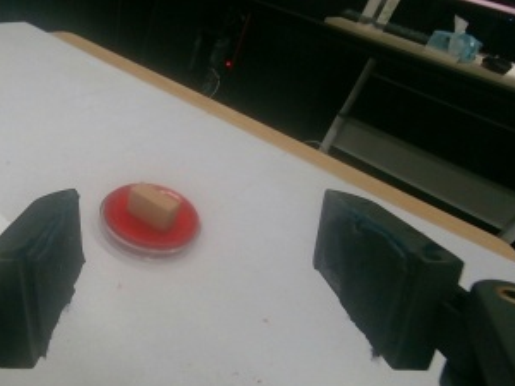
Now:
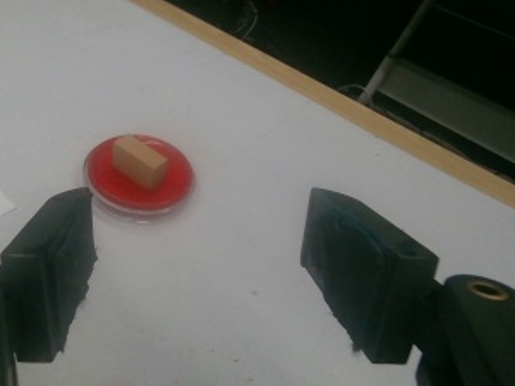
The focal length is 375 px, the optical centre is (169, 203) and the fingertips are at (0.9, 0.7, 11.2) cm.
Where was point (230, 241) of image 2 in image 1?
[238, 275]
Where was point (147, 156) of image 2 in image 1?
[161, 200]
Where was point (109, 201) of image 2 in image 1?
[126, 242]
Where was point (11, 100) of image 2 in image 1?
[23, 154]
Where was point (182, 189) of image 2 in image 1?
[191, 231]
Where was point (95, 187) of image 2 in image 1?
[111, 228]
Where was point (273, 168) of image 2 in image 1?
[266, 211]
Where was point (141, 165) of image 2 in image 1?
[156, 208]
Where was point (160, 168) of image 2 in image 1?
[173, 211]
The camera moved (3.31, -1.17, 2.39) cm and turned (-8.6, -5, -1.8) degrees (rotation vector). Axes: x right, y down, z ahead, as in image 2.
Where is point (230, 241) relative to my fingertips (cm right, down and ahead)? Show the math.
In image 1: (238, 275)
Lens distortion: small
With the camera's turn undone = (238, 275) rotated by (8.6, 5, 1.8) degrees = (270, 221)
Parallax in x = 270 - 230 = 40 px
Pixels from centre = 270 - 169 = 101 px
Depth = (focal length × move right - pixels from centre × move ahead) / parallax = (375 × 3.31 - 101 × 2.39) / 40 = (1241.25 - 241.39) / 40 = 999.86 / 40 = 25.0 cm
Right of the camera = (x - centre x) × depth / focal length = (230 - 169) × 25.0 / 375 = 4.1 cm
Down from the camera = (y - centre y) × depth / focal length = (241 - 203) × 25.0 / 375 = 2.5 cm
Offset = (right, down, depth) - fingertips = (4.1, 2.5, 25.0) - (0.9, 0.7, 11.2) = (3.2, 1.8, 13.8) cm
Between the fingers? no
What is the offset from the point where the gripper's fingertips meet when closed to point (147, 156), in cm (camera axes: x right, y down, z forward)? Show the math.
In image 1: (161, 200)
Lens distortion: small
With the camera's turn undone = (161, 200) rotated by (8.6, 5, 1.8) degrees = (195, 143)
Parallax in x = 195 - 147 = 48 px
Pixels from centre = 195 - 169 = 26 px
Depth = (focal length × move right - pixels from centre × move ahead) / parallax = (375 × 3.31 - 26 × 2.39) / 48 = (1241.25 - 62.14) / 48 = 1179.11 / 48 = 24.6 cm
Right of the camera = (x - centre x) × depth / focal length = (147 - 169) × 24.6 / 375 = -1.4 cm
Down from the camera = (y - centre y) × depth / focal length = (156 - 203) × 24.6 / 375 = -3.1 cm
Offset = (right, down, depth) - fingertips = (-1.4, -3.1, 24.6) - (0.9, 0.7, 11.2) = (-2.3, -3.8, 13.4) cm
Between the fingers? no
